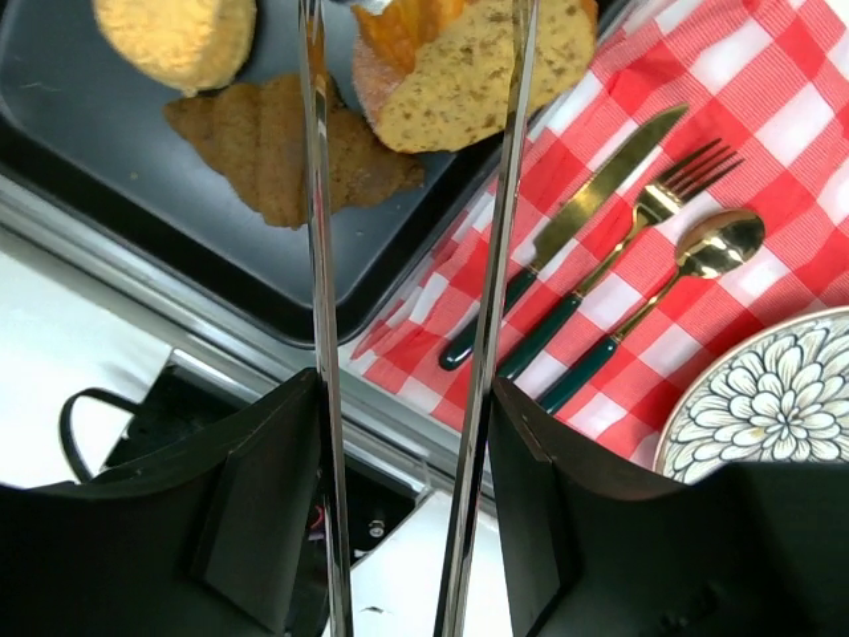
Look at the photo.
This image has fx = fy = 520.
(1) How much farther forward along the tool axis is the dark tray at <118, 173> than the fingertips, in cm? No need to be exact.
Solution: 15 centimetres forward.
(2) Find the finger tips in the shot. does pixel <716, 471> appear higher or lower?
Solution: In the shot, pixel <716, 471> appears lower than the finger tips.
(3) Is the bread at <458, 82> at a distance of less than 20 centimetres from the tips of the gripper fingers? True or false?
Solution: true
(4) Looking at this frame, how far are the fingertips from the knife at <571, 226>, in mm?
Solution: About 181 millimetres straight-line.
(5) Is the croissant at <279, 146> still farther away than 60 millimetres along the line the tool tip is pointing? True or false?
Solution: true
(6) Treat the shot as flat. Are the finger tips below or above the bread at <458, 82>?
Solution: The finger tips appear below the bread at <458, 82> in the shot.
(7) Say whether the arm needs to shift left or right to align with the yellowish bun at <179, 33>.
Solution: Left for the yellowish bun at <179, 33>.
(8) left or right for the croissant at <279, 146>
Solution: Left.
